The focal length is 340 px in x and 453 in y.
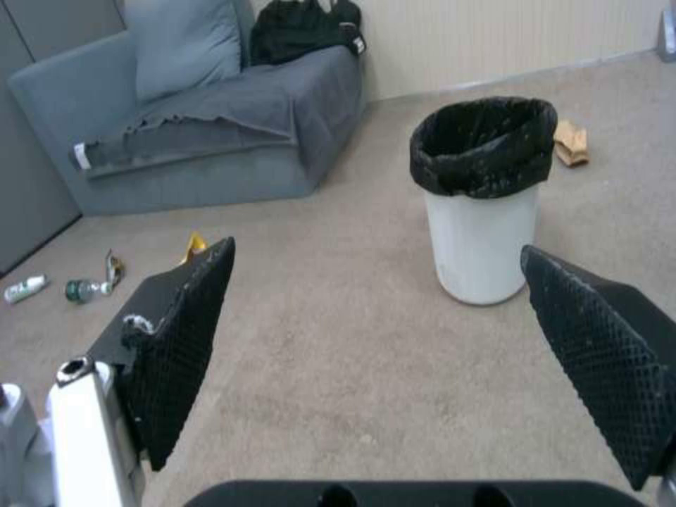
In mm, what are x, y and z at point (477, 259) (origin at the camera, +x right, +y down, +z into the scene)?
(262, 2, 648)

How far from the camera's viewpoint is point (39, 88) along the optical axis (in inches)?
59.81

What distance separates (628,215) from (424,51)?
42.78 inches

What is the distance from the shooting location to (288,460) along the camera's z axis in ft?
1.915

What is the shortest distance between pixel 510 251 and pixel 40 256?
6.495 feet

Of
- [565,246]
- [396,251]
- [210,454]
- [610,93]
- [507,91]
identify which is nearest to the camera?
[210,454]

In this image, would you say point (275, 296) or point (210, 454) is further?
point (275, 296)

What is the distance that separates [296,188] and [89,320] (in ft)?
2.440

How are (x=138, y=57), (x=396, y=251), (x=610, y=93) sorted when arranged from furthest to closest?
(x=138, y=57) > (x=610, y=93) > (x=396, y=251)

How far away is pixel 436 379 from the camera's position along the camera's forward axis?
2.019 feet

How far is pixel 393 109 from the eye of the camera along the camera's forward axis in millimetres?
1634

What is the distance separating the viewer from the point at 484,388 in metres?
0.579

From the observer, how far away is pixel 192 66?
160.2cm

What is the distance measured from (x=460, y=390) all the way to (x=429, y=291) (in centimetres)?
21.1

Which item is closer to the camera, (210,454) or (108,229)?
(210,454)

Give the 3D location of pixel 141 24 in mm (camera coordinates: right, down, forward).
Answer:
(-974, -874, 1703)

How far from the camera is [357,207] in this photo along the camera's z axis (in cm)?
110.3

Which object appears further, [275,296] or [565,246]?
[275,296]

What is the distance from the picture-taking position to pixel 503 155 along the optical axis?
1.788 ft

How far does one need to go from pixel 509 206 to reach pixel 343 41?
3.650 feet

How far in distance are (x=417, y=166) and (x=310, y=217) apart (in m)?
0.559

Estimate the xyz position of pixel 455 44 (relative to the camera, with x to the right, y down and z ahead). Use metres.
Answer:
(0.530, -0.721, 1.542)

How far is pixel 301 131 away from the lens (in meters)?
1.115
